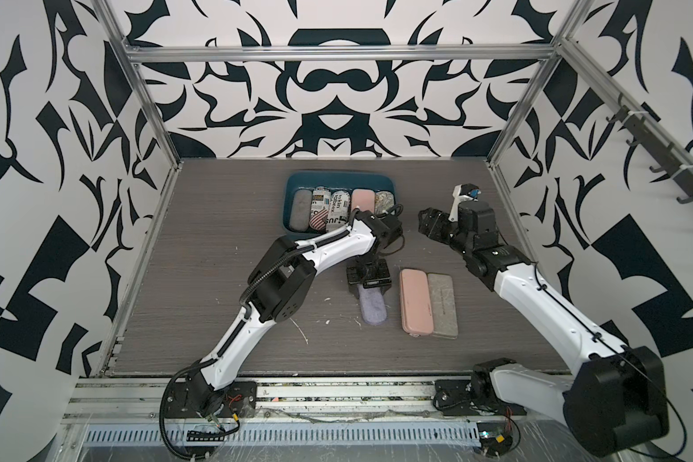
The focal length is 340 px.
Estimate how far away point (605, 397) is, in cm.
39.9
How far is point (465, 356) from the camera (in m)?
0.819
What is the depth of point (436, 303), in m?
0.868
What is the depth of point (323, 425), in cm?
72.6
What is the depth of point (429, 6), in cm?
87.2
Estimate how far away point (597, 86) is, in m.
0.786
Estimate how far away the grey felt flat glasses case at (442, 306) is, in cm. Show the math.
Opposite edges: (439, 273), (446, 338)
True span ≈ 16.4 cm
Apparent span = √((446 - 439)² + (338 - 273)²) = 65 px
Distance from the camera = focal length · true span / apparent span = 340 · 16.4 / 65 = 85.8 cm
